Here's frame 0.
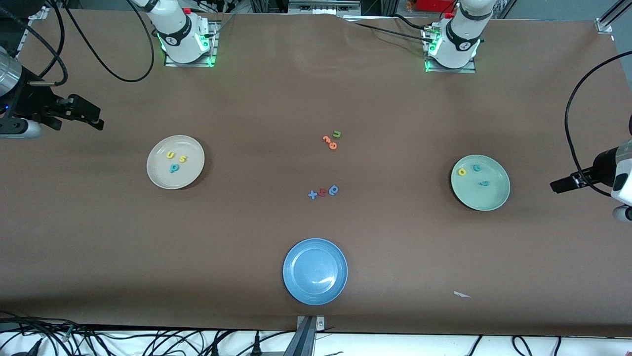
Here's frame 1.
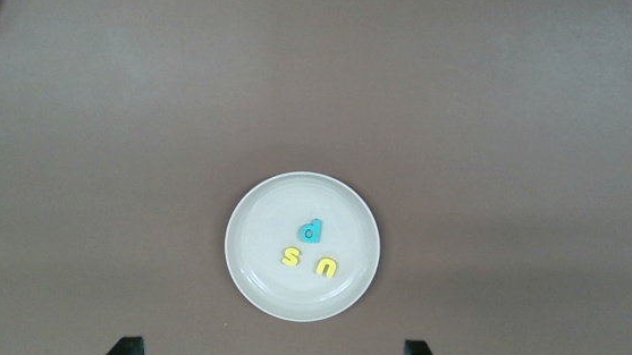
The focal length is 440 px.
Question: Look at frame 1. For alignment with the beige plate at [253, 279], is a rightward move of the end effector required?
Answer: no

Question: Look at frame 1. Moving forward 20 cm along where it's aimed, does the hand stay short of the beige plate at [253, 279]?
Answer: yes

